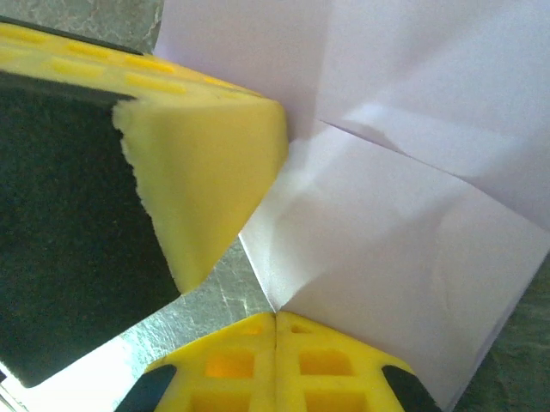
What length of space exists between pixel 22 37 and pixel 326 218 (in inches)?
2.75

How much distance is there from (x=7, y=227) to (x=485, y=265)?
77mm

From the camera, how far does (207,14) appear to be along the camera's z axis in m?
0.082

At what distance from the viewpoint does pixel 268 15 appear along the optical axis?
7.4cm

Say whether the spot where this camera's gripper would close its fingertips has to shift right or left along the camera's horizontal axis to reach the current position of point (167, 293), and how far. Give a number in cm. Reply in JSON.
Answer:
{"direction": "left", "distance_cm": 2.0}

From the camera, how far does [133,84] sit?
0.053 meters

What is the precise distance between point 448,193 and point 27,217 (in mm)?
68

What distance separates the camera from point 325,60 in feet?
0.229

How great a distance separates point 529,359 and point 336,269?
0.040 metres

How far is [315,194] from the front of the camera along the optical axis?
0.078 metres

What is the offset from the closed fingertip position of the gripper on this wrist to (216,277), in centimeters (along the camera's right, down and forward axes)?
(-1.9, -1.3, 0.8)

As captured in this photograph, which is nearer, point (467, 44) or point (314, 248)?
point (467, 44)

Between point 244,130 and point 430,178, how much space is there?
1.44 inches

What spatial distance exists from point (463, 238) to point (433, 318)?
0.019m

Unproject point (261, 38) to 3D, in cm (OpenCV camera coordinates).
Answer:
(-0.4, -3.8, 7.6)

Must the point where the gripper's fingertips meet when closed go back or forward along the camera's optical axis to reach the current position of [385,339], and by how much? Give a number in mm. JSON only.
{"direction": "back", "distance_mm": 17}

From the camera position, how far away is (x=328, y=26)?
0.223 ft

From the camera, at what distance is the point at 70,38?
7.1 centimetres

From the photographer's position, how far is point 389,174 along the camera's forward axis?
0.068 metres

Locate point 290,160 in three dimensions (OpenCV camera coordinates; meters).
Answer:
(0.003, -0.010, 0.079)

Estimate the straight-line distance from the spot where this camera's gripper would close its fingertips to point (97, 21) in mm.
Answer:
109

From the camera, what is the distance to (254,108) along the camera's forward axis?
62mm

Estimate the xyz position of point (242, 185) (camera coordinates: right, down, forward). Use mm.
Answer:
(-7, -3, 63)

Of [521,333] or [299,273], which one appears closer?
[521,333]

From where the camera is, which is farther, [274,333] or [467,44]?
[274,333]
